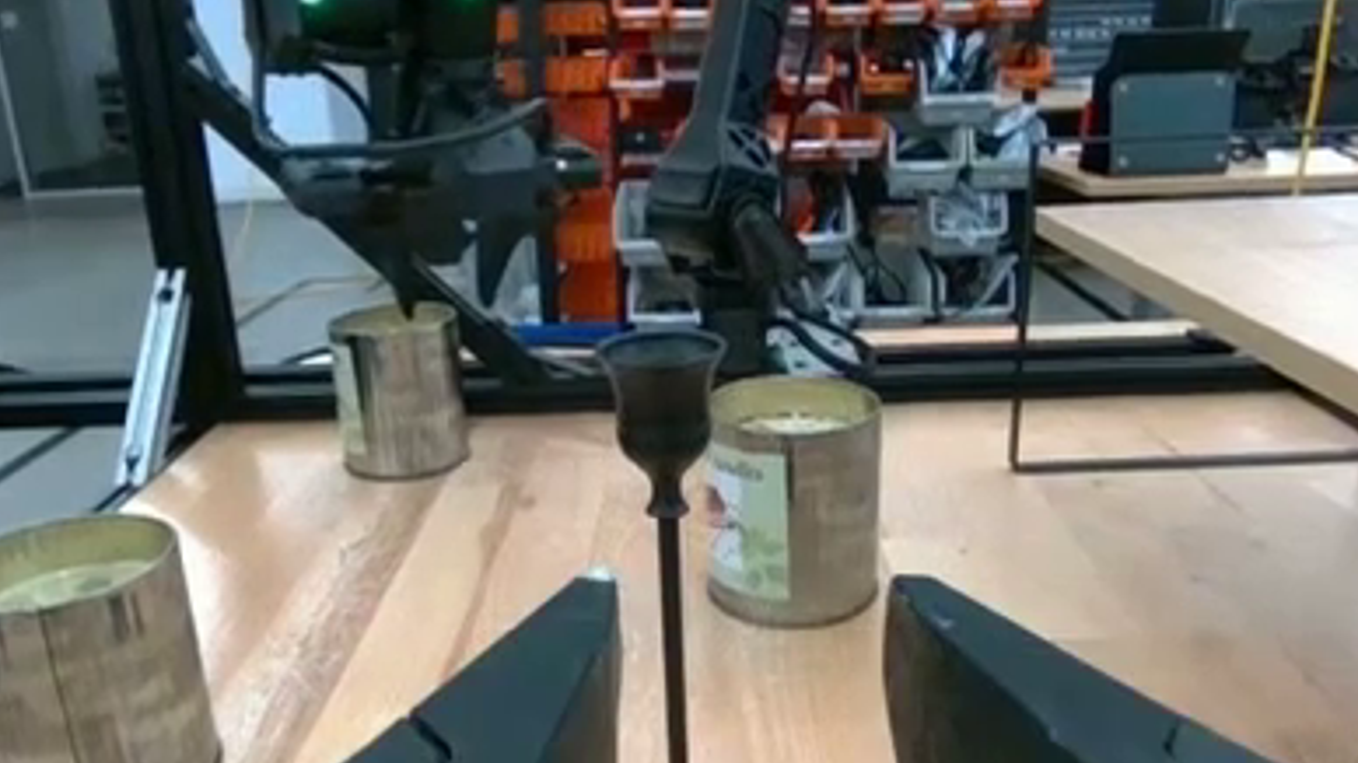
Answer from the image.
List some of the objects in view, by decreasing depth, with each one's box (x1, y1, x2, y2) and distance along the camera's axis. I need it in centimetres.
1. orange storage bin: [560, 262, 620, 322]; 282.7 cm
2. metal tin can: [329, 304, 469, 480]; 66.2 cm
3. metal tin can: [707, 378, 882, 626]; 45.6 cm

